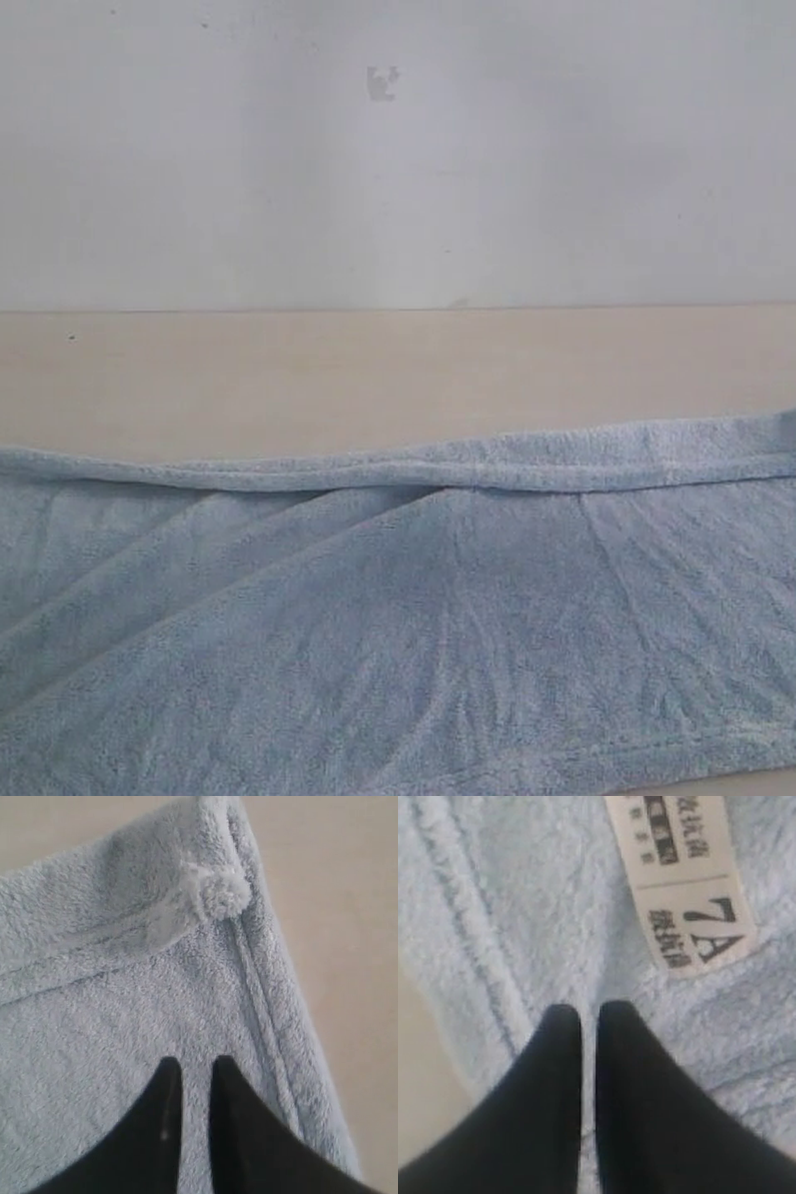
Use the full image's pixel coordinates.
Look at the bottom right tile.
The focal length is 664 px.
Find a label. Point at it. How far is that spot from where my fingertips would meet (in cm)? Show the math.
Where the fingertips would meet: at (595, 1083), depth ≈ 12.0 cm
Label: at (670, 815), depth ≈ 12.0 cm
Forward = object depth - fingertip depth = 12.0 - 12.0 = 0.0 cm
Right of the fingertips ≈ 1.4 cm
Down from the fingertips ≈ -4.8 cm
Distance = √(forward² + right² + down²) = √(0.0² + 1.4² + (-4.8)²) = 5.0 cm
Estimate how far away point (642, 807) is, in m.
0.121
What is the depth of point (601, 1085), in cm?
10.0
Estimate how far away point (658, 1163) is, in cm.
6.6
